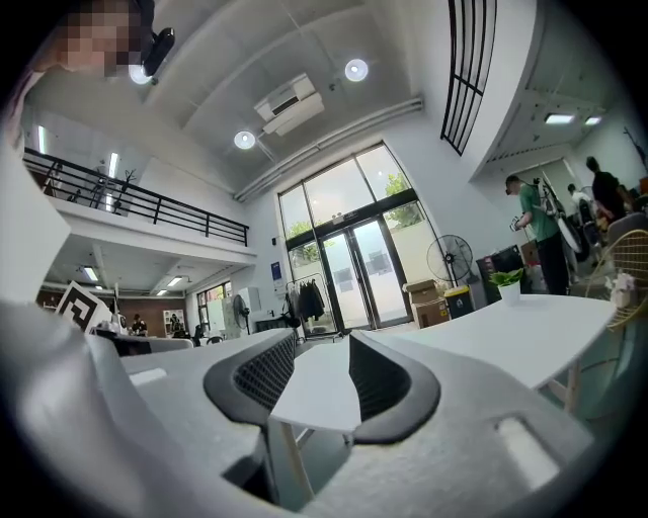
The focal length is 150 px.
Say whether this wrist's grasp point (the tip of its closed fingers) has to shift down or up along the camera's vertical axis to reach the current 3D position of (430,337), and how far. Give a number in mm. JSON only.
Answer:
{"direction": "down", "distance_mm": 286}

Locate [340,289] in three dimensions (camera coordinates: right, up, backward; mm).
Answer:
(491, -783, -3458)

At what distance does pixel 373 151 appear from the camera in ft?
11.720

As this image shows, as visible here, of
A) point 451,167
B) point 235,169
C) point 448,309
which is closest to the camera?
point 448,309

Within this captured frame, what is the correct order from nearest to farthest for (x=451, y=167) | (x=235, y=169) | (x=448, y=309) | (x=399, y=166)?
(x=448, y=309) → (x=451, y=167) → (x=399, y=166) → (x=235, y=169)

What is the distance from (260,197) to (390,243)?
4.084m

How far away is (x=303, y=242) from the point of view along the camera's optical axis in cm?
402.6

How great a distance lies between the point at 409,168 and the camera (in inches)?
110.78

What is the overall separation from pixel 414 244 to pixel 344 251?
1.537 m

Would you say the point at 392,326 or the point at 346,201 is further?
the point at 346,201

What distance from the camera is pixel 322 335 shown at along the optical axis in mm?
3526

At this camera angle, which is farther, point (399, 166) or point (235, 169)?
point (235, 169)

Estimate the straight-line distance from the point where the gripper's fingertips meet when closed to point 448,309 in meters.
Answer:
2.621

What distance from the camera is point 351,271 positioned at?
11.178 feet

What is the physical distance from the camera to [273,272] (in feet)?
12.917

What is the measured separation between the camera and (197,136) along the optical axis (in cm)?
304.7

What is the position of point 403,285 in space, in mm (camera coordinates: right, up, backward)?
(1595, -569, -2673)

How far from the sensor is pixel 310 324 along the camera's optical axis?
3.750 m

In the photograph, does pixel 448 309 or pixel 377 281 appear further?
pixel 377 281

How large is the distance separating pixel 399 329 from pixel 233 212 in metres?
5.309

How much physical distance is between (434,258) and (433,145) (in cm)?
260.4

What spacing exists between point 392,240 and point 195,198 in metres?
4.939

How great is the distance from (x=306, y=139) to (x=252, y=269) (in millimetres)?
4238

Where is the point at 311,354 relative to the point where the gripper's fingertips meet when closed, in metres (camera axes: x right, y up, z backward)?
(-0.034, -0.458, -0.607)

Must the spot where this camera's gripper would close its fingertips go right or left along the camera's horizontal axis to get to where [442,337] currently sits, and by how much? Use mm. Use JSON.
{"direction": "right", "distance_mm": 496}

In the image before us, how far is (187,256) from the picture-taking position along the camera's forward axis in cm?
267.3

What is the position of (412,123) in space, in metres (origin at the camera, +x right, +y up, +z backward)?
(2.368, 3.353, -2.824)
